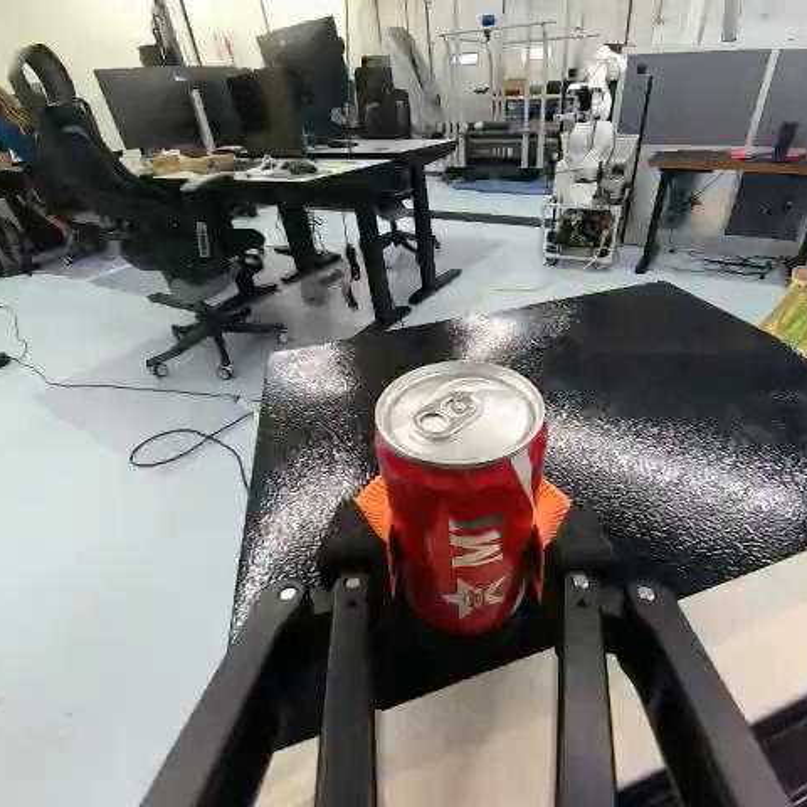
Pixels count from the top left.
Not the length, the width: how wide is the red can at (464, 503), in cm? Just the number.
4.7

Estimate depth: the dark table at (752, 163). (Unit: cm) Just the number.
218.8

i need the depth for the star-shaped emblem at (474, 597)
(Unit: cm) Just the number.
15.4

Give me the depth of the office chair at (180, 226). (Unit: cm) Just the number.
150.2

